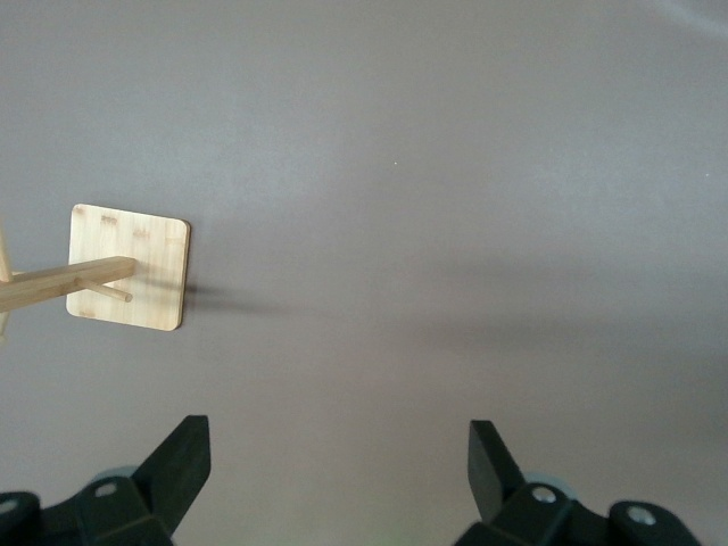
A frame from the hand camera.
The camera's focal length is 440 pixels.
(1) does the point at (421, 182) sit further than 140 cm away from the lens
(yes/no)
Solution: No.
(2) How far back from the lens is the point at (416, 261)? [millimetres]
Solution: Approx. 625 mm.
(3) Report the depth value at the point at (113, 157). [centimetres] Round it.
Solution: Approx. 60 cm.
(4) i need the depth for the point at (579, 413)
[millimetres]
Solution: Approx. 658 mm.
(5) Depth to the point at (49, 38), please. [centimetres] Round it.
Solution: Approx. 58 cm.
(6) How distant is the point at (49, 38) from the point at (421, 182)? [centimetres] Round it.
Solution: Approx. 53 cm.
